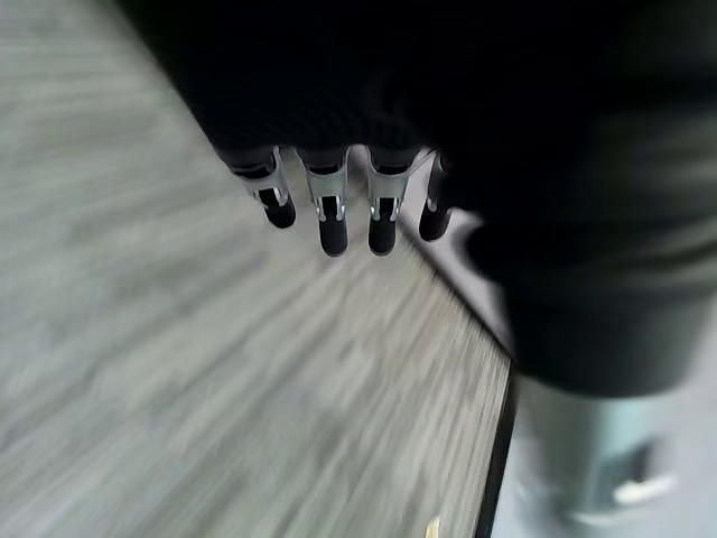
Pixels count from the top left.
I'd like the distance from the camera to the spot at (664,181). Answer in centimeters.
6.0
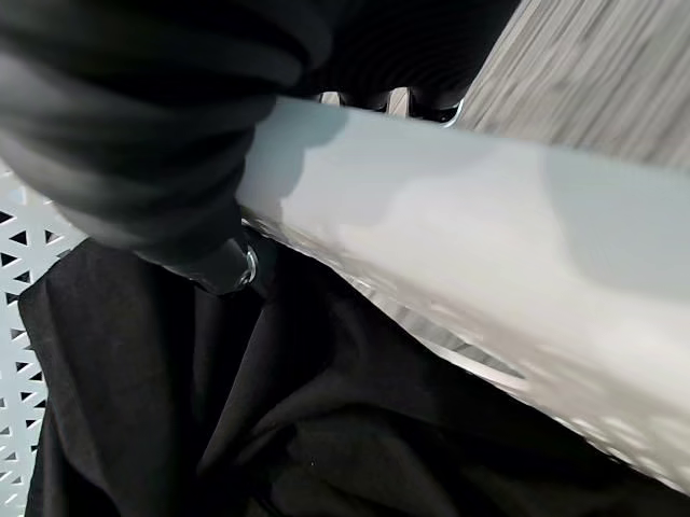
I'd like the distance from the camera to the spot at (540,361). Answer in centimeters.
6.0
